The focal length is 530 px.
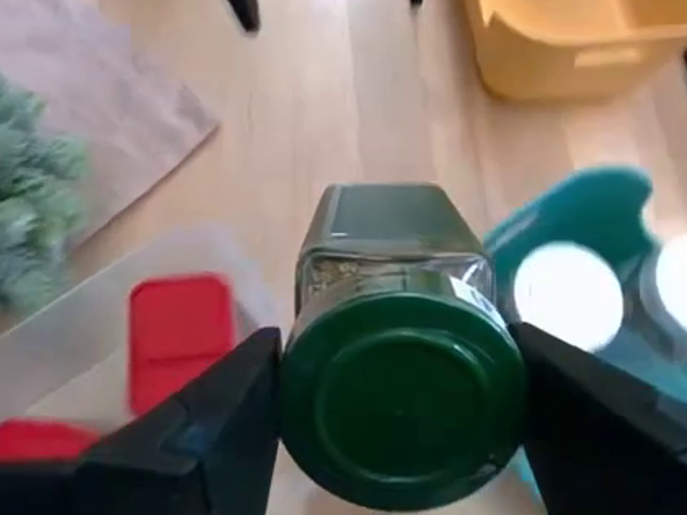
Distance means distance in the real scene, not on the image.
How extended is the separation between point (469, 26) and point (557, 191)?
0.192 metres

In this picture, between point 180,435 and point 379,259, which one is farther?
point 379,259

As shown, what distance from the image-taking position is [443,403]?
0.091 metres

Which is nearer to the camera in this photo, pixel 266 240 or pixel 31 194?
pixel 31 194

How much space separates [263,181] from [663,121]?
28.4 cm

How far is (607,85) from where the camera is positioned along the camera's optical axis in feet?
1.162

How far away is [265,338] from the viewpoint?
100 mm

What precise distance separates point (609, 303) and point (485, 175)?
161 millimetres

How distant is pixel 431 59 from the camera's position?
1.279ft

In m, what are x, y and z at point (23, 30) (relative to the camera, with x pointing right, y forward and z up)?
(-0.236, 0.385, 0.168)

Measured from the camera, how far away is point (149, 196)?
352 mm

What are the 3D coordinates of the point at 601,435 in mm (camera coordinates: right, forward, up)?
(34, 70, -24)

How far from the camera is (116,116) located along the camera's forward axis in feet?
1.206

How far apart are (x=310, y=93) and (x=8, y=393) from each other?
270mm

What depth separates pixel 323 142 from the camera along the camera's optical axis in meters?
0.367

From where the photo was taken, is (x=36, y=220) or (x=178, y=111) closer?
(x=36, y=220)

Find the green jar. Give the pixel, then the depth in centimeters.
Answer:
(400,372), 9.0 centimeters

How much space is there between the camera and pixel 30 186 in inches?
9.54
